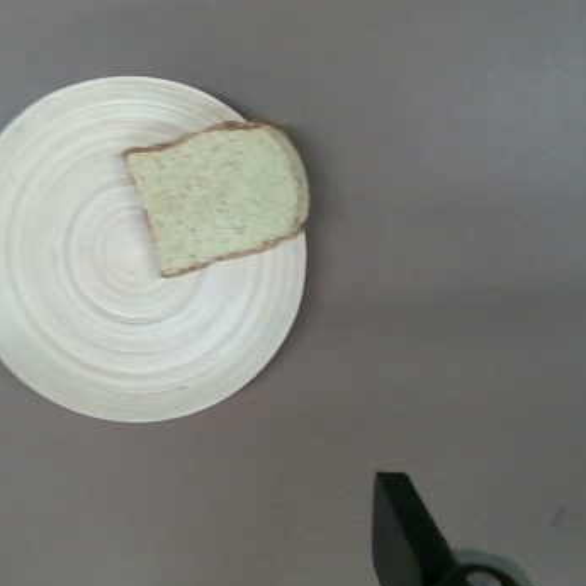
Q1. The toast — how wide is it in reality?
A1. 0.141 m.

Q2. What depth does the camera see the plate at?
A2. 0.600 m.

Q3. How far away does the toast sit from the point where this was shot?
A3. 0.550 m.

